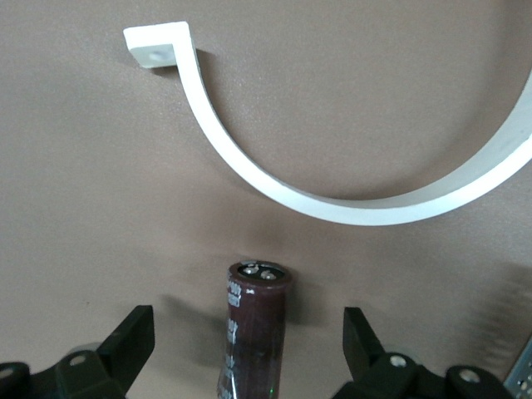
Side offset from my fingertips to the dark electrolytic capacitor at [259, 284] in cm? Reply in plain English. In the left-right direction, the dark electrolytic capacitor is displaced from the claw by 0.7 centimeters to the right.
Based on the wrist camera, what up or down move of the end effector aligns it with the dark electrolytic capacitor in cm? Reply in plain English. Seen from the wrist camera, the dark electrolytic capacitor sits off the gripper axis vertically, at 3.1 centimeters up.
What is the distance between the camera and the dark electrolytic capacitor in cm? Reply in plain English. In this image, the depth of the dark electrolytic capacitor is roughly 13.4 centimeters.
